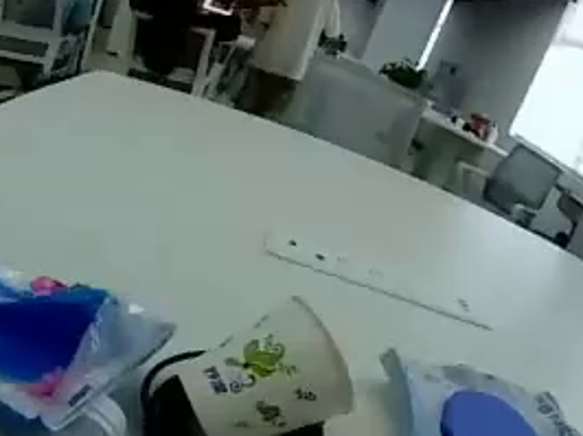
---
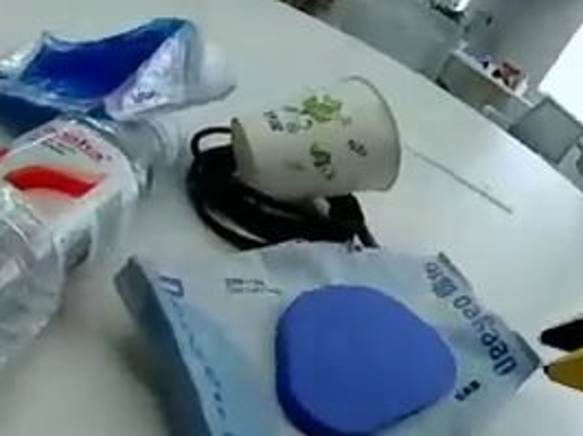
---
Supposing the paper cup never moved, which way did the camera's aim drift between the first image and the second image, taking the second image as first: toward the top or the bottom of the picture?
the top
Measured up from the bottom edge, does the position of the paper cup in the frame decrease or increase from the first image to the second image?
increase
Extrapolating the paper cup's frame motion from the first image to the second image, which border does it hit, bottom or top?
top
